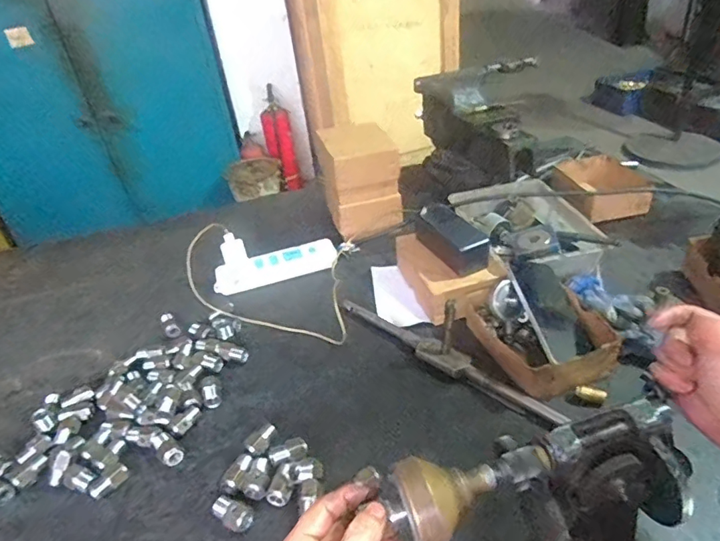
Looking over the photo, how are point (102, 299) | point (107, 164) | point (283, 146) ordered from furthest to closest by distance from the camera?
point (283, 146) > point (107, 164) > point (102, 299)

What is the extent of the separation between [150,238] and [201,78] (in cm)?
143.3

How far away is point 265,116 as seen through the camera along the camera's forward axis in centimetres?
245.9

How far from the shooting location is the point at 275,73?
7.859 ft

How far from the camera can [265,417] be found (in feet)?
2.148

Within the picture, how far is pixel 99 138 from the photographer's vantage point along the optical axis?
2.210 metres

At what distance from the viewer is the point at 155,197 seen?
2360 mm

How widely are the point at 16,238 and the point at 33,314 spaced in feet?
5.993

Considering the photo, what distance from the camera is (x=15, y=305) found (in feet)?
3.073

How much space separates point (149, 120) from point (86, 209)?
520mm

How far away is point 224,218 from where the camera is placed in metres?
1.263

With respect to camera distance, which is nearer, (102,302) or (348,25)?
(102,302)

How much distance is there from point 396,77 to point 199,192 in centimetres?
105.8

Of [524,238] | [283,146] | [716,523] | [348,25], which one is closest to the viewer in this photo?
[716,523]

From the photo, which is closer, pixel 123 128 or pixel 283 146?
pixel 123 128

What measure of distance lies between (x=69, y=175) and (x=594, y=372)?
2349 millimetres

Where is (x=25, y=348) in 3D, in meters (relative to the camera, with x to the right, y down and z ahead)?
(-0.549, 0.128, 0.834)

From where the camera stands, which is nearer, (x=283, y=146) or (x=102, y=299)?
(x=102, y=299)

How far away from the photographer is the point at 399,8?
2080 millimetres

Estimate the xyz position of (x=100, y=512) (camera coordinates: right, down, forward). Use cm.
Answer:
(-28.7, 26.7, 56.1)

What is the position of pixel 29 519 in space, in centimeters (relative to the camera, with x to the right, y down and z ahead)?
(-36.6, 27.6, 56.3)

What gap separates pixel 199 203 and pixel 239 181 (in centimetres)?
25.9

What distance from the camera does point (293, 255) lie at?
35.16 inches
